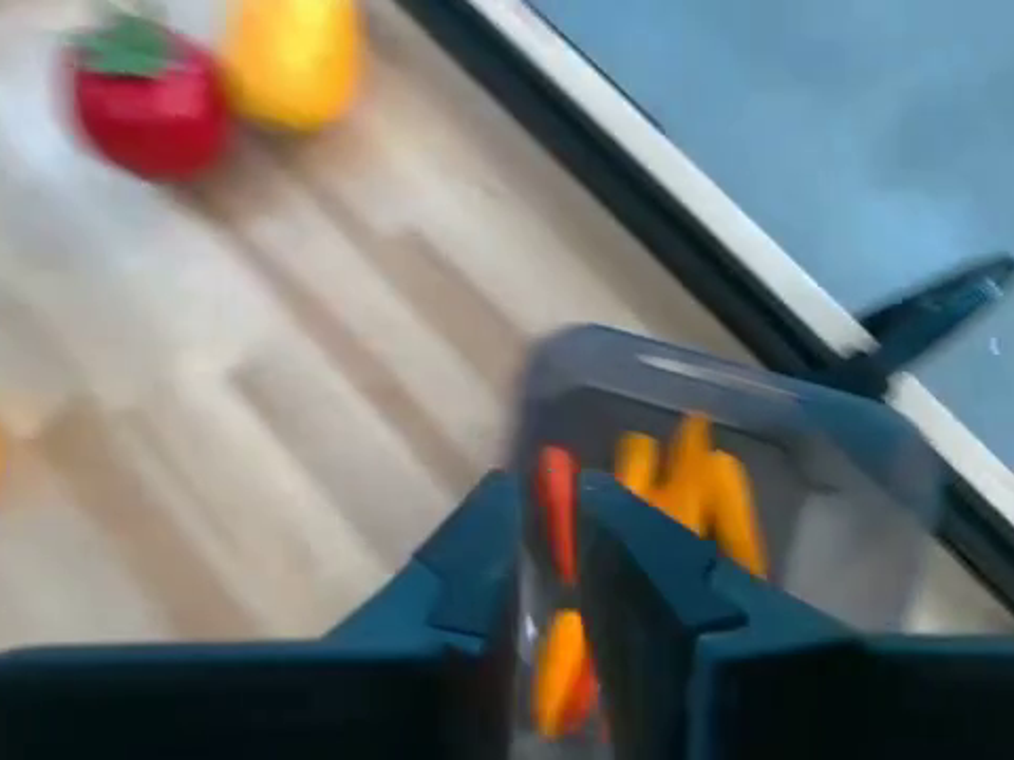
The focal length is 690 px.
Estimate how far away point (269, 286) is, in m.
0.322
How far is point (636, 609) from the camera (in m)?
0.074
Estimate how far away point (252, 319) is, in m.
0.320
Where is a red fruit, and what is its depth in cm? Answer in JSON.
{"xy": [148, 102], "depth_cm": 27.4}
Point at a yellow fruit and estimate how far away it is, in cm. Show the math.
Position in the image: (294, 39)
Edges: (224, 65), (362, 65)
Size in the image = 362 - 224 = 138 px
Real size ≈ 5.8 cm
Distance = focal length × real size / size in the image = 690 × 5.8 / 138 = 29.0 cm
